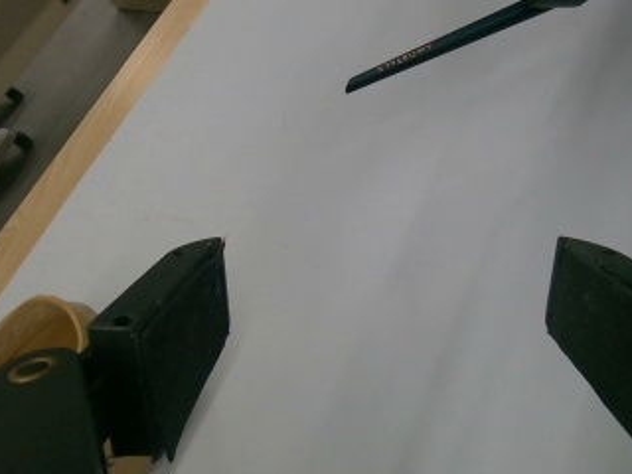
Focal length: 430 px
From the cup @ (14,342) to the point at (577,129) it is 300 mm.
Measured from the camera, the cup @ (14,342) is 212 mm away.
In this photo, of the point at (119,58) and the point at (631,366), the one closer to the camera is the point at (631,366).
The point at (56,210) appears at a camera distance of 400 mm.
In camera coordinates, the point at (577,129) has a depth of 216 mm.
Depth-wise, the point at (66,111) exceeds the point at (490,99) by 1375 mm.
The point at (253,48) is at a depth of 356 mm.
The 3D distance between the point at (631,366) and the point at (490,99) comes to 209 mm.
